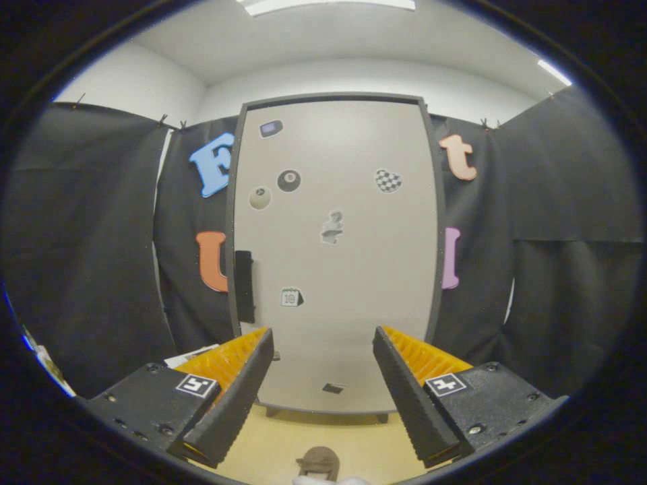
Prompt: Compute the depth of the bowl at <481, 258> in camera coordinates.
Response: There isn't a bowl in this view.

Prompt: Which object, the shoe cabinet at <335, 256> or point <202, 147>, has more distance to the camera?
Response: Point <202, 147> is farther.

